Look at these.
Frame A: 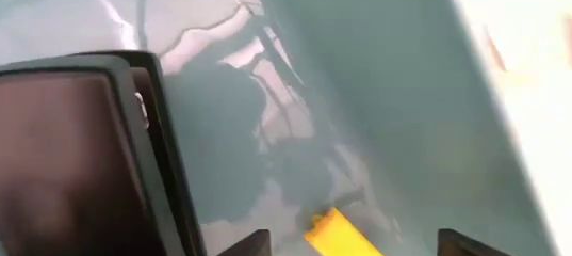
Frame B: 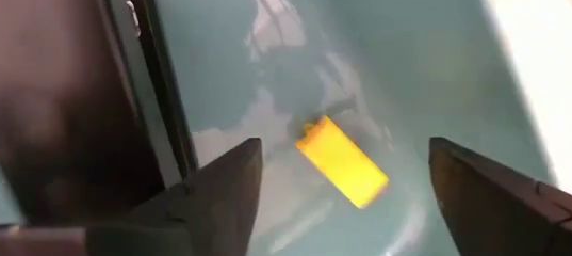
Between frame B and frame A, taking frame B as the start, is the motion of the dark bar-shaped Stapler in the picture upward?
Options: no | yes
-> no
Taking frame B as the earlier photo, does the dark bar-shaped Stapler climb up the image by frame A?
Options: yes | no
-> no
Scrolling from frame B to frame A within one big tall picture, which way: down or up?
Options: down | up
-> up
